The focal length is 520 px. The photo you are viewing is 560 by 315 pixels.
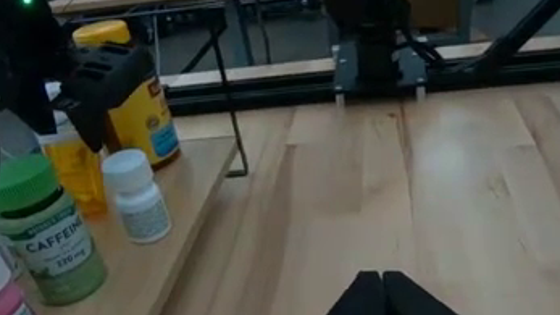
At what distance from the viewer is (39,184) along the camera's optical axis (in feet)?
1.134

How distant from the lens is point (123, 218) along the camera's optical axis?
1.375ft

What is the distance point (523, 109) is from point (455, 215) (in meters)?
0.250

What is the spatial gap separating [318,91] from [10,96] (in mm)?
446

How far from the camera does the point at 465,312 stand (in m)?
0.357

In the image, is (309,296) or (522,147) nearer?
(309,296)

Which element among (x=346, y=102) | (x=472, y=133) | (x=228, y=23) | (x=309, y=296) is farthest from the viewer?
(x=228, y=23)

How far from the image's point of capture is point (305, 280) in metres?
0.420

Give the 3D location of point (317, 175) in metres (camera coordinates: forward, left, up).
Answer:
(0.570, -0.042, -0.020)

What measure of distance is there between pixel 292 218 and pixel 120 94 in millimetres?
189

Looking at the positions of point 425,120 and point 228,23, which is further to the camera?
point 228,23

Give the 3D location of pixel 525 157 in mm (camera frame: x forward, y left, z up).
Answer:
(528, -259, 1)

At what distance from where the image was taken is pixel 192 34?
3.713m

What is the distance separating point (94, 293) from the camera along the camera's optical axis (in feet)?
1.256

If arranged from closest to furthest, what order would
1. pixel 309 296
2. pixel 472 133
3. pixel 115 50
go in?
pixel 309 296 → pixel 115 50 → pixel 472 133

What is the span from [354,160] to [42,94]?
31.2 cm

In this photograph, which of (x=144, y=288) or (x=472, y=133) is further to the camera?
(x=472, y=133)

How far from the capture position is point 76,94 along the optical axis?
0.401 metres

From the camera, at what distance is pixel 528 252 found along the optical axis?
1.312 feet

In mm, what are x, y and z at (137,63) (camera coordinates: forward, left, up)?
(457, 115, 76)

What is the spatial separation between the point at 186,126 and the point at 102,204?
287 millimetres

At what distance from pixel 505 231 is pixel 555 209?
0.191ft

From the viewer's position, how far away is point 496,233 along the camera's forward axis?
428mm
